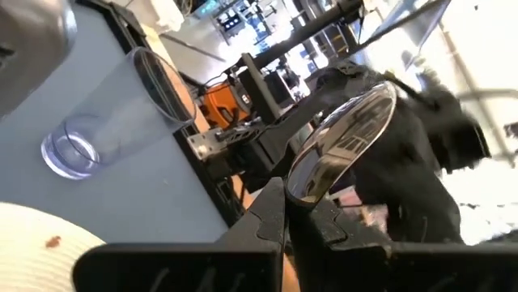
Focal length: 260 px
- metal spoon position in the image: <344, 141>
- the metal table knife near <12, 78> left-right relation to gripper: not in frame
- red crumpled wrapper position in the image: red crumpled wrapper not found
